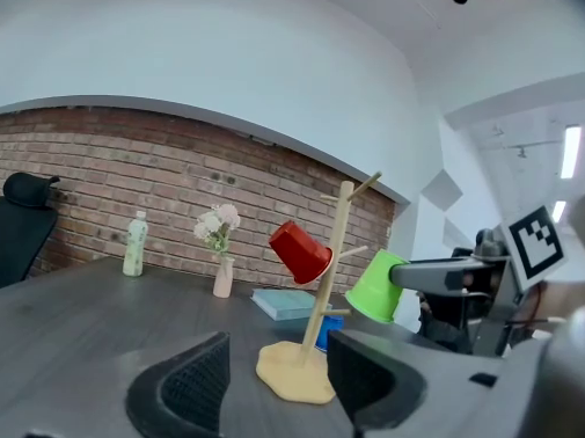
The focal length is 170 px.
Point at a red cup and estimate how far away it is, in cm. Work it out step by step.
Pixel: (306, 258)
Edge pixels: (277, 230), (321, 274)
Size in pixels = √((321 - 277)² + (274 - 230)²) = 62 px
Actual size ≈ 8.5 cm
Distance from the camera = focal length · actual size / size in pixels = 170 · 8.5 / 62 = 23.3 cm
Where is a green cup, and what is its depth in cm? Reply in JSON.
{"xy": [373, 296], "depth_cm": 18.6}
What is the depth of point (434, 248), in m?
0.979
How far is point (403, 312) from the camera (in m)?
0.909
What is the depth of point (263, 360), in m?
0.272
